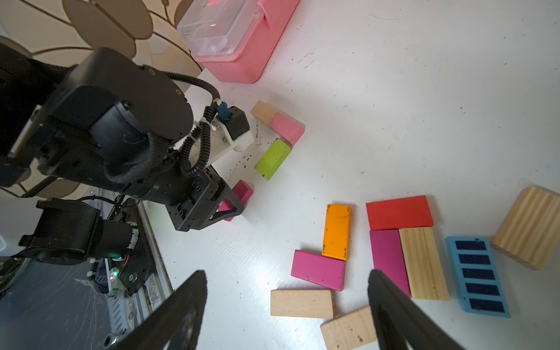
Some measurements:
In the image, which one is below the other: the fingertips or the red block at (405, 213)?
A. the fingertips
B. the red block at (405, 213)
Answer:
A.
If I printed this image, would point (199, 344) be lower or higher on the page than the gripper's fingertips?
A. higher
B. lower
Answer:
B.
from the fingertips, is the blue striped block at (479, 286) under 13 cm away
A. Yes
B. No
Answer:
B.
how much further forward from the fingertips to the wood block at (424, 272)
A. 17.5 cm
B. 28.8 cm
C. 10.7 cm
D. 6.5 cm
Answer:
D.
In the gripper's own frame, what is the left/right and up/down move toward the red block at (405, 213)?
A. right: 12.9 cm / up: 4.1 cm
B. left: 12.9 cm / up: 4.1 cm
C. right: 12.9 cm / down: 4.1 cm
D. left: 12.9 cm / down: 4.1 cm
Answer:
C.
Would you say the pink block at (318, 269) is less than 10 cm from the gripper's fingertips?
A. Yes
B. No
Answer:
B.
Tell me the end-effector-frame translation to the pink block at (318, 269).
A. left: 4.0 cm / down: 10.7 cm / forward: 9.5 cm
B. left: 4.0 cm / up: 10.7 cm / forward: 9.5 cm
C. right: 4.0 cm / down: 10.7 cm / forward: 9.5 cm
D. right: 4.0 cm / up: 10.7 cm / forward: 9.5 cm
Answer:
C.
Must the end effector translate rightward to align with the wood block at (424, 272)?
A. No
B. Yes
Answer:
B.
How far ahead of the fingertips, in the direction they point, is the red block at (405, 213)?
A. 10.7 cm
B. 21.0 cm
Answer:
A.
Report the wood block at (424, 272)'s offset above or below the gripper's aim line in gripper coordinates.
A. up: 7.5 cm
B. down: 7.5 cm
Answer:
B.
